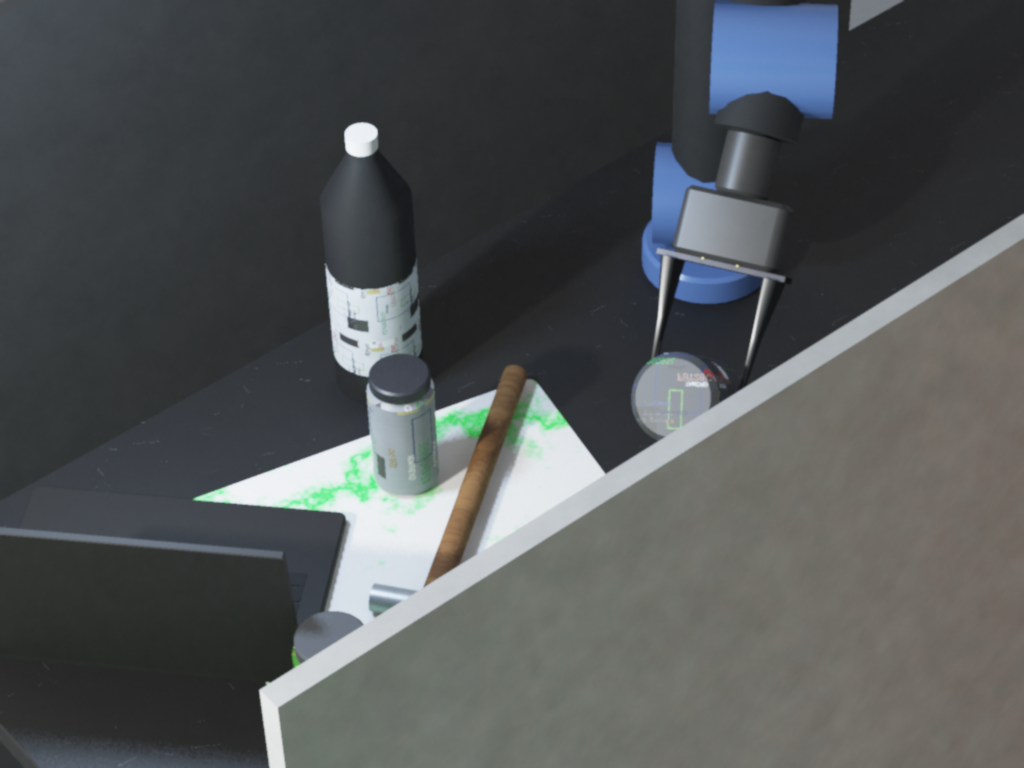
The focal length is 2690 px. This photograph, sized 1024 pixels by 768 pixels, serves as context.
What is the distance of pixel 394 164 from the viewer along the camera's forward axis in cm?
318.9

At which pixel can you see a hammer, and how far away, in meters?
[467,490], 2.561 meters

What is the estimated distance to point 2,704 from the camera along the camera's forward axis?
2415 mm

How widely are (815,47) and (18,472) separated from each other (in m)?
1.121

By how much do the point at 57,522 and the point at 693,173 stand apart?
2.376 feet

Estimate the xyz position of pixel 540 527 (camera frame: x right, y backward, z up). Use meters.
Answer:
(0.020, -1.884, -0.101)

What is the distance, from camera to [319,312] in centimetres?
324.3

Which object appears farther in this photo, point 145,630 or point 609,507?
point 145,630

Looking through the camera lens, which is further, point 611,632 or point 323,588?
point 323,588

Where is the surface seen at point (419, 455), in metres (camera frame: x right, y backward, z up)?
(-0.088, -2.554, -0.068)

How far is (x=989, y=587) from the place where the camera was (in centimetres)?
239.8

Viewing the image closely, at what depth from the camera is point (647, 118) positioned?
346.9 cm

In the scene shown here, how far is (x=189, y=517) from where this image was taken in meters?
2.562

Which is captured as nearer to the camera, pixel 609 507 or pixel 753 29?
pixel 609 507

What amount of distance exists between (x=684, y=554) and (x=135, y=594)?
1.855 ft

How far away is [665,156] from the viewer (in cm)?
273.5

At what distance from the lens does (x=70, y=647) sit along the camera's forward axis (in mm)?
2422

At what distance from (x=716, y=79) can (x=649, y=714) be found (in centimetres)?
62.5
